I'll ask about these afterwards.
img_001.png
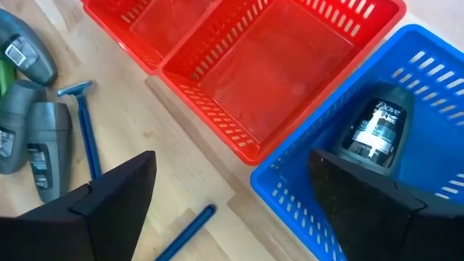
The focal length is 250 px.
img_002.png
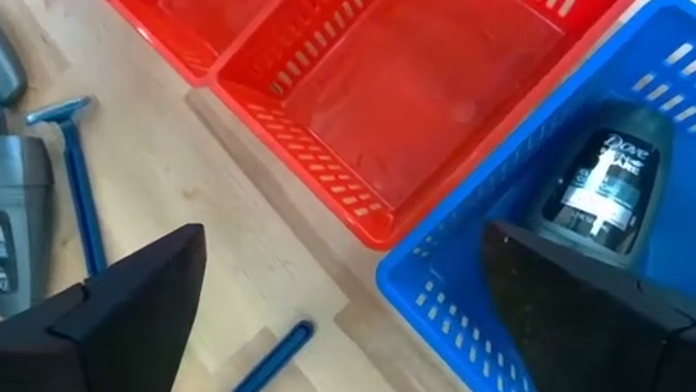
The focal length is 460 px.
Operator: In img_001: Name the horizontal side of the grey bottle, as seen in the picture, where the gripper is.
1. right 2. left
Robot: 1. right
